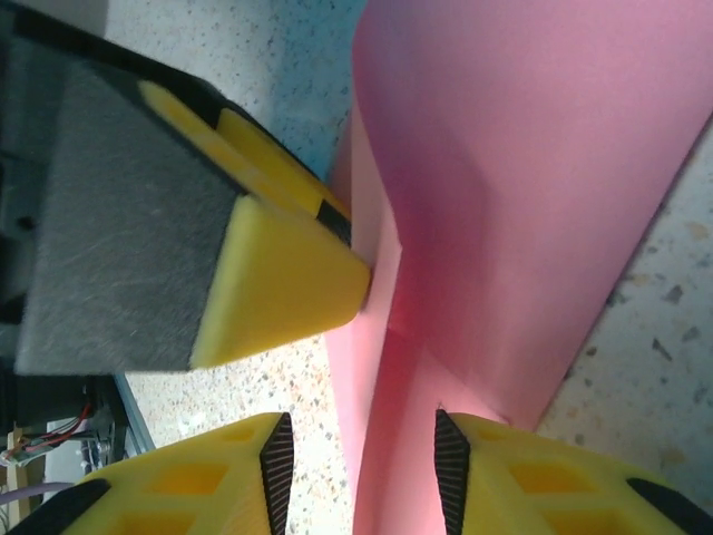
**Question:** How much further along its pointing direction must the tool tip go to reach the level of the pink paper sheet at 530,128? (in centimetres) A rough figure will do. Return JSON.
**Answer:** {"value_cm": 3}

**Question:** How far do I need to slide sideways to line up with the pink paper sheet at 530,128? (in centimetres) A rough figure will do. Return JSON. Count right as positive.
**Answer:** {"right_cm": 4}

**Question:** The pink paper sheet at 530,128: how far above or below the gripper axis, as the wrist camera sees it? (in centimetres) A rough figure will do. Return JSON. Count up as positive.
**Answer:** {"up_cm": 6}

